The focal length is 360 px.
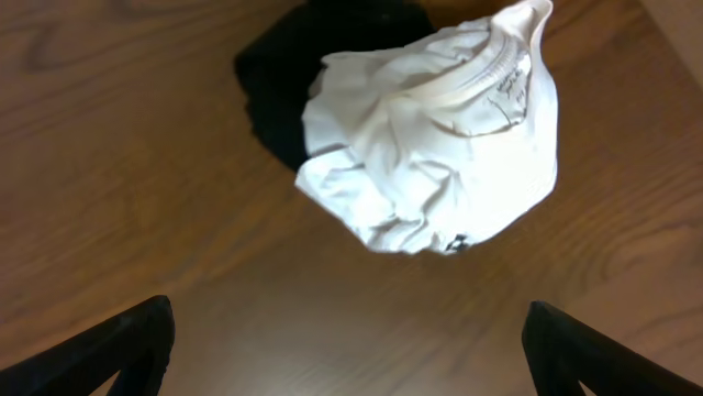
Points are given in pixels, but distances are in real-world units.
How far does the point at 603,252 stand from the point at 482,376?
159 millimetres

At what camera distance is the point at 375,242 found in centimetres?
28.4

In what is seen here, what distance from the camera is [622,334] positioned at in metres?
0.318

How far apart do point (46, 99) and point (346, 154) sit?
290 millimetres

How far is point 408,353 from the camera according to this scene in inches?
12.23

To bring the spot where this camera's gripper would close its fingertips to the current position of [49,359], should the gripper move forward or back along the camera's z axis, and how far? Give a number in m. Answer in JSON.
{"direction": "back", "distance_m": 0.034}

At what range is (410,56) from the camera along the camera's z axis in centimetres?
23.6

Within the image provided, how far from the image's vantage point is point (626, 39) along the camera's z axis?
34.8 cm

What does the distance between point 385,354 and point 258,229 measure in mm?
156

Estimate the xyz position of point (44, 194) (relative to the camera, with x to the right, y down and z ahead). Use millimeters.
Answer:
(-272, -2, 316)

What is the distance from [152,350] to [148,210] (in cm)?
26.7

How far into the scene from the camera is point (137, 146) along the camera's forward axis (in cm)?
32.3

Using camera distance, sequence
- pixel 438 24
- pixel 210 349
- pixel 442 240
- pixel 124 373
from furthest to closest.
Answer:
pixel 438 24 > pixel 210 349 > pixel 442 240 > pixel 124 373

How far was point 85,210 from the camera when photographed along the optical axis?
1.036 ft

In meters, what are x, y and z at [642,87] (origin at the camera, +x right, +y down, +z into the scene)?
(0.286, -0.106, 0.343)

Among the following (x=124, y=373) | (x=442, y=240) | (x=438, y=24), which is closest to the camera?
(x=124, y=373)

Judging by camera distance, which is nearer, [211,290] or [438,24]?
[211,290]

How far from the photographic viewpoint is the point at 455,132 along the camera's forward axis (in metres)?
0.233

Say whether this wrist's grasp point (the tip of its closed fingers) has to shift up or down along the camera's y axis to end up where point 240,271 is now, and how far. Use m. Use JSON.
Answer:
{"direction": "down", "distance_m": 0.031}

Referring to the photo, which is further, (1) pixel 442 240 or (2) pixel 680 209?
(2) pixel 680 209

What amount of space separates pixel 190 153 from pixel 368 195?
173 millimetres

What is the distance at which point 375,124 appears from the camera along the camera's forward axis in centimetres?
23.9

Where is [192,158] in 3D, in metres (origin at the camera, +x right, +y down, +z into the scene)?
(-0.141, -0.034, 0.323)

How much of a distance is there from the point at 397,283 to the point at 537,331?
23.1cm

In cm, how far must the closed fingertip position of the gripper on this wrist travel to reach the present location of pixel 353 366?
24.1

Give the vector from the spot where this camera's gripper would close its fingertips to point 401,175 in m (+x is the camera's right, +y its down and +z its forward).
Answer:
(0.036, -0.049, 0.146)

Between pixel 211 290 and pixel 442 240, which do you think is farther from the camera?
pixel 211 290
